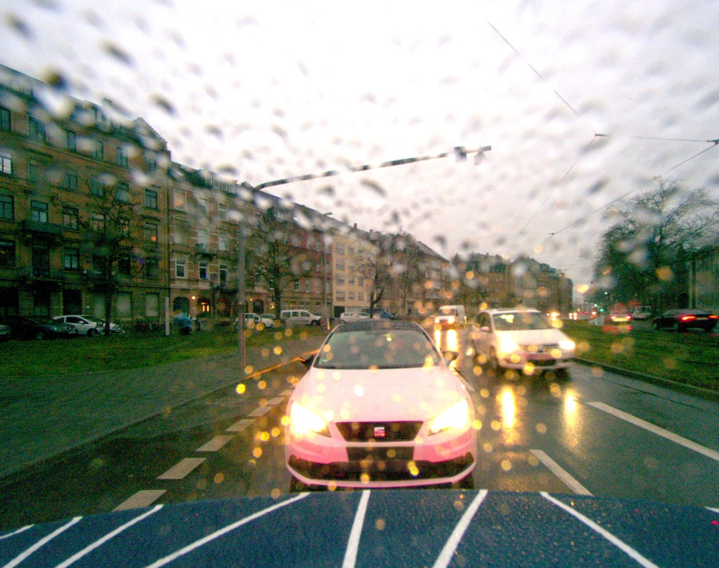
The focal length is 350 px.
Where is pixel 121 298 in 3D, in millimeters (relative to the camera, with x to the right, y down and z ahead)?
(-22488, 1539, 33402)

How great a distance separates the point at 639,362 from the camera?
9.46m

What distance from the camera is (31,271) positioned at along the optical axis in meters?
27.8

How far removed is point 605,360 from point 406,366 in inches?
329

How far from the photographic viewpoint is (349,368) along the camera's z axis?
4893 millimetres

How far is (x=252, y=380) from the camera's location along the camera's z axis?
9.13 meters

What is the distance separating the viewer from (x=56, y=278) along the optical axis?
94.2ft

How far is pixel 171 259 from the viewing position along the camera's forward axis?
3738 centimetres

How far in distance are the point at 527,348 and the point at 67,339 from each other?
23.9 m

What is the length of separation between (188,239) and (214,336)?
20835 mm

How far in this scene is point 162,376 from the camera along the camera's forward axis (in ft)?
29.4

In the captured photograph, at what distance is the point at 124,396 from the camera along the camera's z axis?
703cm

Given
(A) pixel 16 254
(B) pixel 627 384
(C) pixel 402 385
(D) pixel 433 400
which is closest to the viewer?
(D) pixel 433 400

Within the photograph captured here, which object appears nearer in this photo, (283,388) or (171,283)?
(283,388)

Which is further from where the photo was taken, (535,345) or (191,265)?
(191,265)

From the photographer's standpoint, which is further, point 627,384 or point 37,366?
point 37,366

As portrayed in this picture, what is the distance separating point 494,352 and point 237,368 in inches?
290

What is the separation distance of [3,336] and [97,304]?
1610cm

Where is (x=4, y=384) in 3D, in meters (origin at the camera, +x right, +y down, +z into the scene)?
(-7.96, 2.27, 7.79)

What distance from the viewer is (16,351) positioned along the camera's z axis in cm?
1474

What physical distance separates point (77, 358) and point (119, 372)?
14.2 feet

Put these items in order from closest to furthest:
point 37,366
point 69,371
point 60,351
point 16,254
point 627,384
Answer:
point 627,384 < point 69,371 < point 37,366 < point 60,351 < point 16,254

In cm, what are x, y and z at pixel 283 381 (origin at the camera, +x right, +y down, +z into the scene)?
(-197, 259, 893)
